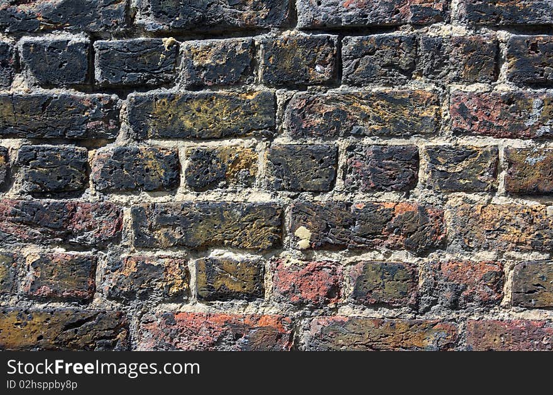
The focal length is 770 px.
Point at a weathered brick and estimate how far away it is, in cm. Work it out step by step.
Position in the image: (367, 225)
Edges: (290, 224), (443, 228)
Size in pixels = sqrt((443 - 290)^2 + (228 - 224)^2) = 153 px
True size: about 21.7 cm
Depth = focal length * true size / size in pixels = 770 * 21.7 / 153 = 109.2 cm
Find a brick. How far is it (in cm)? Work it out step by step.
Position in the image: (214, 332)
Edges: (139, 332), (291, 332)
Size in pixels = 291 - 139 = 152 px
True size: about 22.0 cm
Depth = focal length * true size / size in pixels = 770 * 22.0 / 152 = 111.4 cm
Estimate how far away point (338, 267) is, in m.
1.10
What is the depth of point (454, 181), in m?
1.08
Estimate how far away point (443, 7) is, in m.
1.08
